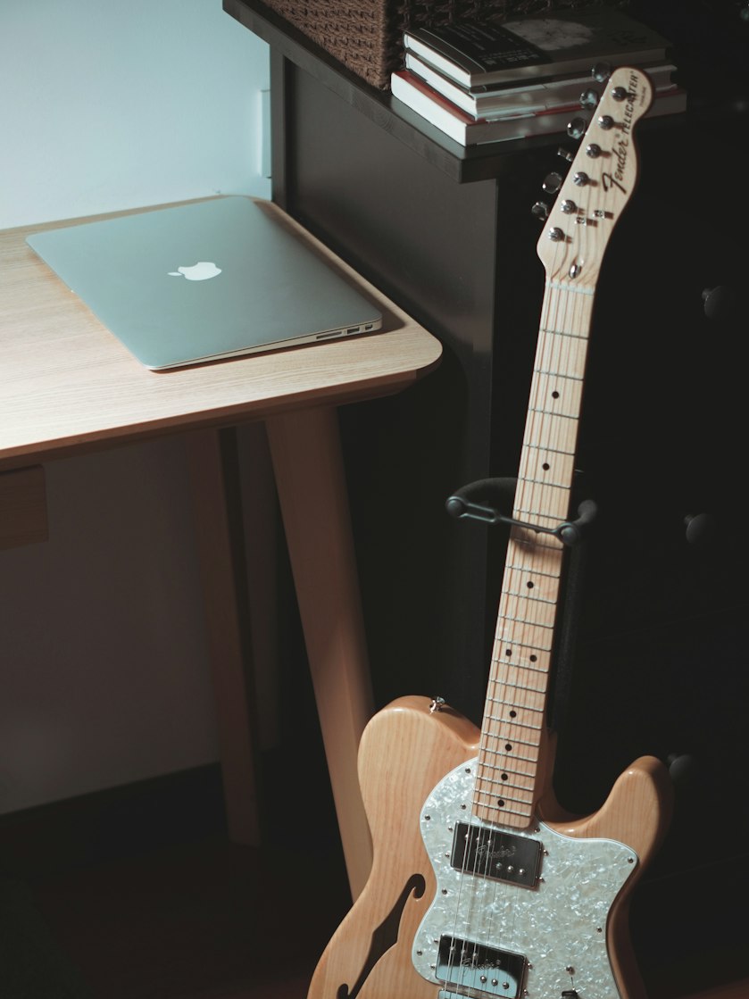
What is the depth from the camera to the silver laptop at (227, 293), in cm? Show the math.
Edges: (27, 242), (382, 324)
True size across the view ~ 33.7 cm
Size in pixels = sqrt((382 - 27)**2 + (324 - 242)**2) = 364 px
Focal length ~ 2690 px
Distance from the camera = focal length * true size / size in pixels = 2690 * 33.7 / 364 = 249.0 cm
